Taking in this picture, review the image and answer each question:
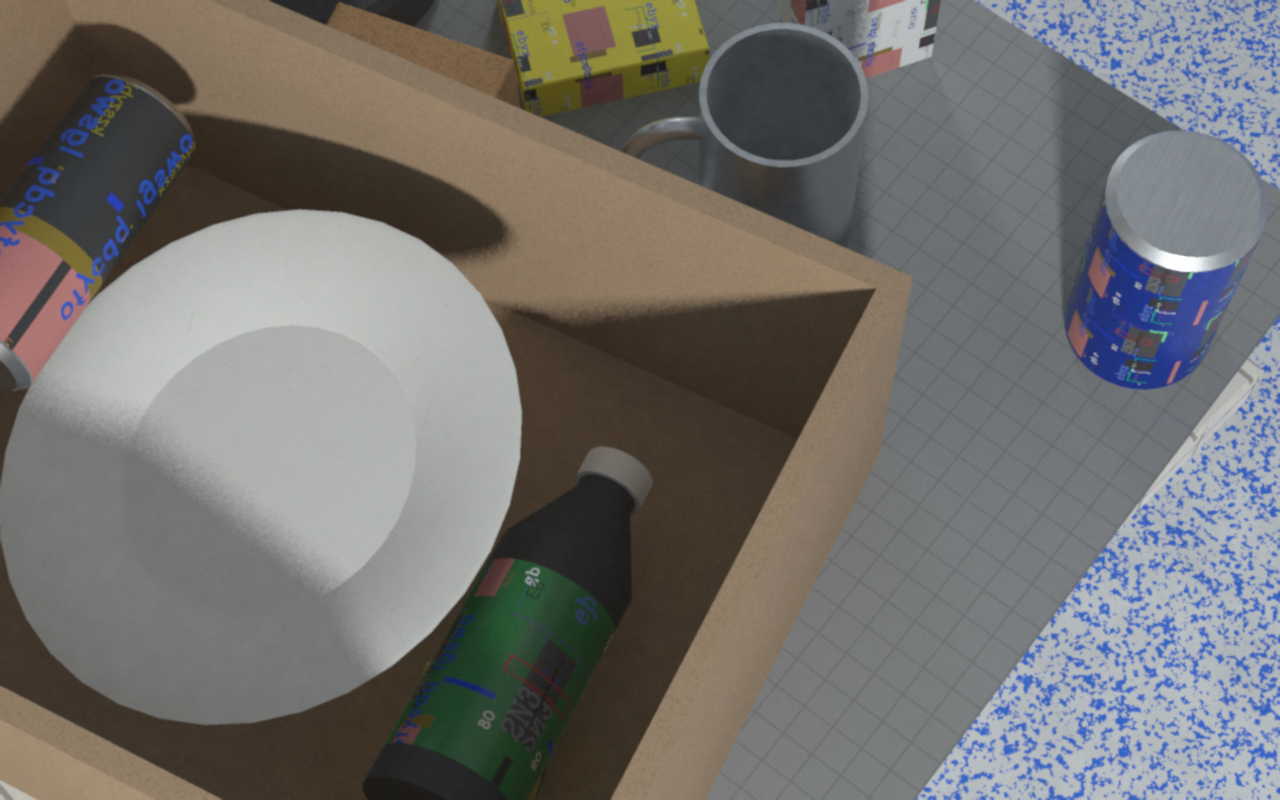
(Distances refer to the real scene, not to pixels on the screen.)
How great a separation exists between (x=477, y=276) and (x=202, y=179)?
14.9cm

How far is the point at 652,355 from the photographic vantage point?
1.019 m

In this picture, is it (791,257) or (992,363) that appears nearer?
(791,257)

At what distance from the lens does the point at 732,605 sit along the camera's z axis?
2.670ft

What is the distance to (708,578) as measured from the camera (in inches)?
39.19

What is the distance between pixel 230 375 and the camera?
36.98 inches

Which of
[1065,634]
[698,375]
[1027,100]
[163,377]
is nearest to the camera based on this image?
[163,377]

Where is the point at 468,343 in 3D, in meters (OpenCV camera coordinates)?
(-0.068, -0.022, 0.908)

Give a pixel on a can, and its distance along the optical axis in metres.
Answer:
(1163, 258), 0.925 metres

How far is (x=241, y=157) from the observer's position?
1048mm

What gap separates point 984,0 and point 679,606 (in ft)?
4.430

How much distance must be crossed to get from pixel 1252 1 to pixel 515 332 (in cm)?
137.5

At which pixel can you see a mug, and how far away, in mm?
[781,119], 1050 mm

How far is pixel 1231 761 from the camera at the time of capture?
189.7cm

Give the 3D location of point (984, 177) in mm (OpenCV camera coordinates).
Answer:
(162, -105, 1080)

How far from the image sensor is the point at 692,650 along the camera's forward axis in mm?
807

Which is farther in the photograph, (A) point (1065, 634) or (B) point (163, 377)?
(A) point (1065, 634)

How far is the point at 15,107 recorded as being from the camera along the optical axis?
991 mm

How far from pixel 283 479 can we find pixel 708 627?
20.2 centimetres
